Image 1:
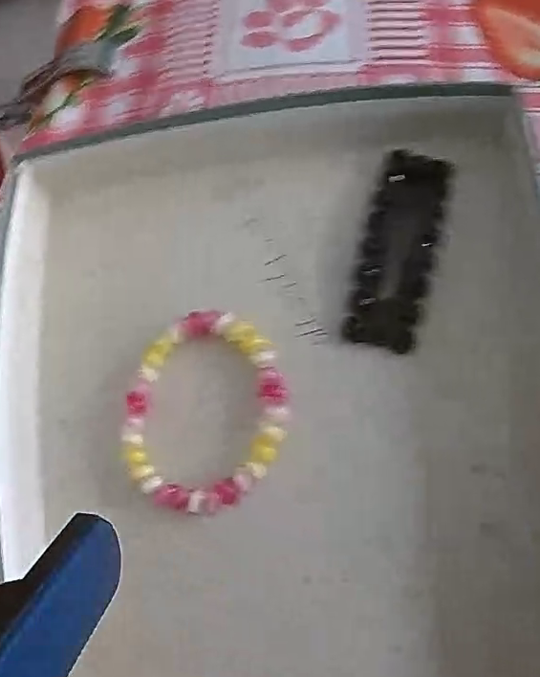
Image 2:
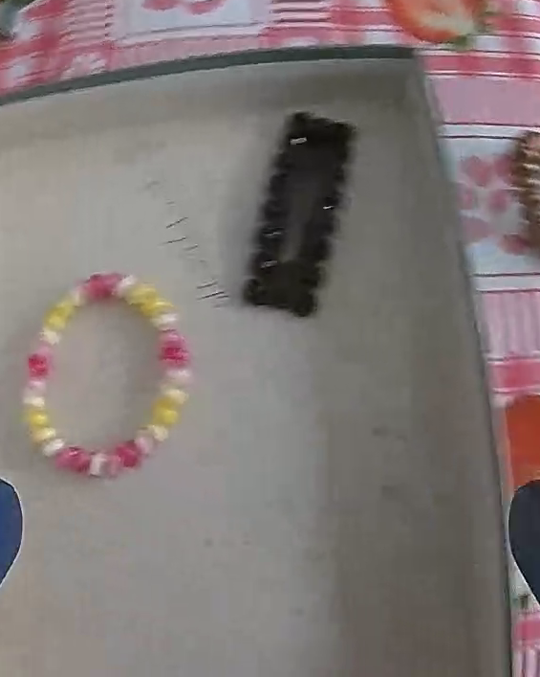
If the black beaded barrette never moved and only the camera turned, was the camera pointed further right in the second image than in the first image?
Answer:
Yes.
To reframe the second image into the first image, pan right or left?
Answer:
Left.
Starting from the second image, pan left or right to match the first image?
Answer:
Left.
